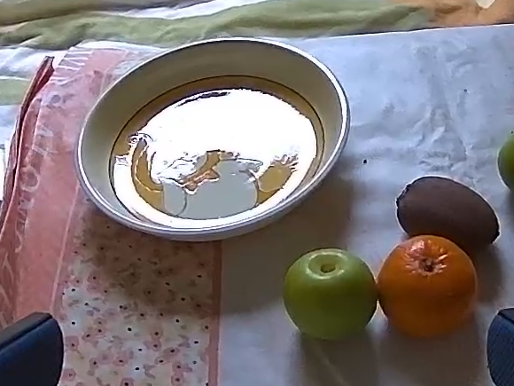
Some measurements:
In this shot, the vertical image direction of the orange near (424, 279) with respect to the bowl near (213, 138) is down.
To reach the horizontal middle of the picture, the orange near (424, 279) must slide left.
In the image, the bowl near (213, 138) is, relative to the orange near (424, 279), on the left.
